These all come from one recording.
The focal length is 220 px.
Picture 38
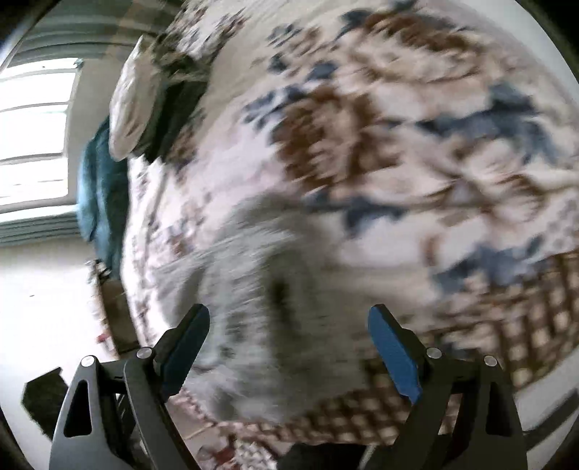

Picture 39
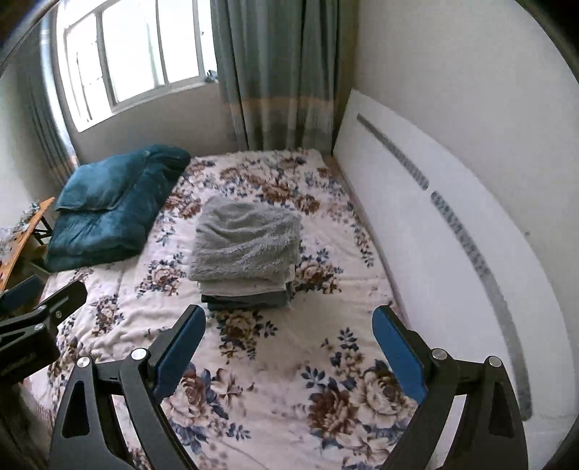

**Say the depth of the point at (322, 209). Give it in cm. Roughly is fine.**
approximately 101 cm

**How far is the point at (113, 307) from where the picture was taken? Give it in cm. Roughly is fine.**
approximately 66 cm

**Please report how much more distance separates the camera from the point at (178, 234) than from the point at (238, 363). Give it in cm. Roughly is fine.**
approximately 34 cm

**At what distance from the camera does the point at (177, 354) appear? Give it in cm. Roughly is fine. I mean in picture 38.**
approximately 7 cm

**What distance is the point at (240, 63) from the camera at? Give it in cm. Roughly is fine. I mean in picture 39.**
approximately 90 cm

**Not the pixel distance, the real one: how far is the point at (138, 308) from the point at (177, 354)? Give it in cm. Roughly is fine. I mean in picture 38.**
approximately 92 cm

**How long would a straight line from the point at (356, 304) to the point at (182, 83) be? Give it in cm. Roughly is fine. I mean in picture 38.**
approximately 53 cm

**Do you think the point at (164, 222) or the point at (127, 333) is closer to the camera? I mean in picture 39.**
the point at (127, 333)

